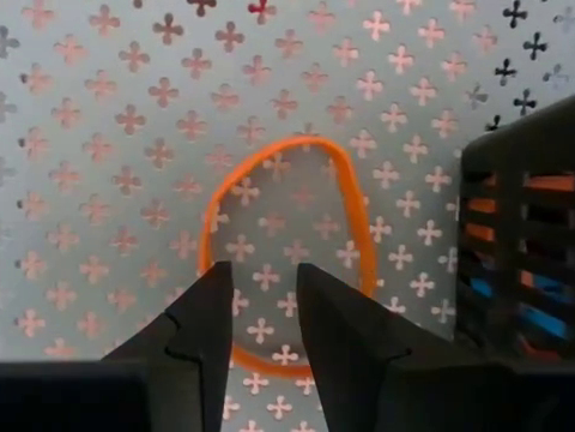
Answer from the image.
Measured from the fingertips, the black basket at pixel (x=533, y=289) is 0.060 meters away.
